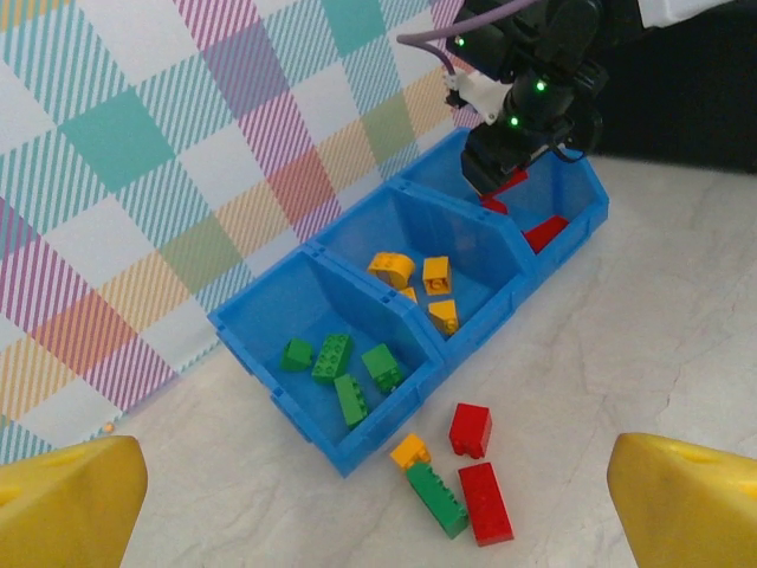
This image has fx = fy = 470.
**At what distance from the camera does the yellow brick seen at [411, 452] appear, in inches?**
17.6

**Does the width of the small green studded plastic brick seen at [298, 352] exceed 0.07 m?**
No.

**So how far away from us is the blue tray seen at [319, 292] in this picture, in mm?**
626

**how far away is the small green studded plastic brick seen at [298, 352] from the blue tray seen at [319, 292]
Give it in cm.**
8.6

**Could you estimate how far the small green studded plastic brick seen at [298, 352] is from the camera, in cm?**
58.8

